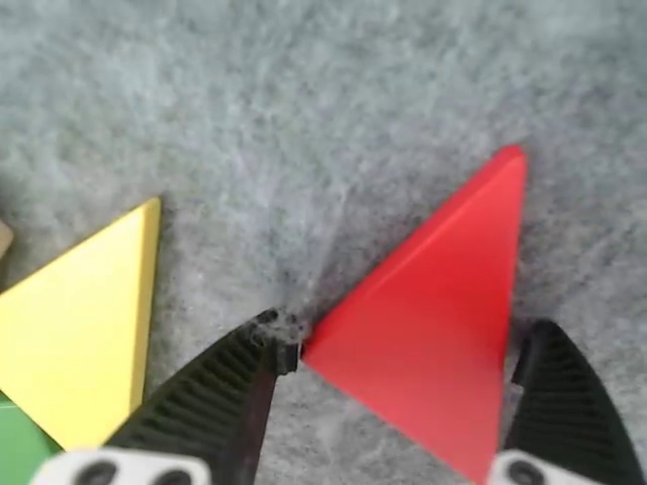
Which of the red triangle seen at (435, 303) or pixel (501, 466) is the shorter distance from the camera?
Closer: pixel (501, 466)
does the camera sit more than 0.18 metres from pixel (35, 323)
No
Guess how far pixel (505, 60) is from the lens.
It's about 8.2 centimetres away.
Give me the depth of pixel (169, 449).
The depth is 7.7 centimetres.
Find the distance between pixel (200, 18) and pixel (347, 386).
The distance is about 8.6 centimetres.
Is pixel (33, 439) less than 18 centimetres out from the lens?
Yes
